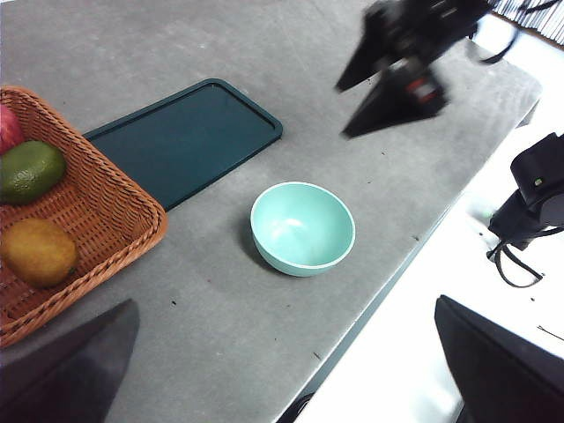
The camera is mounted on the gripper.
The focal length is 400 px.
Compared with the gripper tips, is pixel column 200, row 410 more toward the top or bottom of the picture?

Pixel column 200, row 410 is nearer the bottom of the picture than the gripper tips.

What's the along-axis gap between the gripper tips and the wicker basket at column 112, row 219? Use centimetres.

About 31.0 centimetres along the axis.

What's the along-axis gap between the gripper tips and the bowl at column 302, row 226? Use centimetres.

About 35.8 centimetres along the axis.

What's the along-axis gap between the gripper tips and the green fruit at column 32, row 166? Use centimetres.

About 30.5 centimetres along the axis.

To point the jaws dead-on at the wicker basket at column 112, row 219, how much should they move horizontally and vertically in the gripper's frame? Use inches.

It's 7.8 inches left and 3.7 inches down.

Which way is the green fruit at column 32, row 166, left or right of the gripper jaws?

The green fruit at column 32, row 166? left.

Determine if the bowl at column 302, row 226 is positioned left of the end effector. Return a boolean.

False

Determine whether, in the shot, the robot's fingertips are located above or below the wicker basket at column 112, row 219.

In the shot, the robot's fingertips are below the wicker basket at column 112, row 219.

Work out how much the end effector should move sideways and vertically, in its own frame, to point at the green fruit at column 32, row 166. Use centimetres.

It's 26.9 centimetres left and 3.2 centimetres down in the gripper's frame.

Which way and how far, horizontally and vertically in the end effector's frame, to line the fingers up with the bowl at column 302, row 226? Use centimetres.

To line the gripper up with the bowl at column 302, row 226 in its own frame, it should move 1.7 centimetres right and 12.2 centimetres down.

